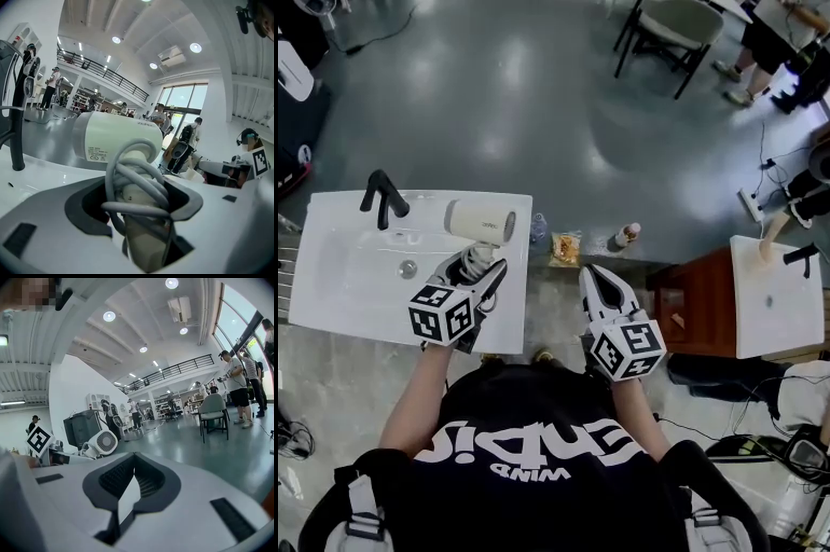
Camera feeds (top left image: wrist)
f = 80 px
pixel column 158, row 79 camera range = 197.4 inches
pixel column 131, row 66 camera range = 193.0 inches
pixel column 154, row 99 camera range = 221.9 inches
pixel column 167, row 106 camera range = 190.5 inches
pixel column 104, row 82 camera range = 172.9 inches
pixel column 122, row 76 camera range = 198.4 inches
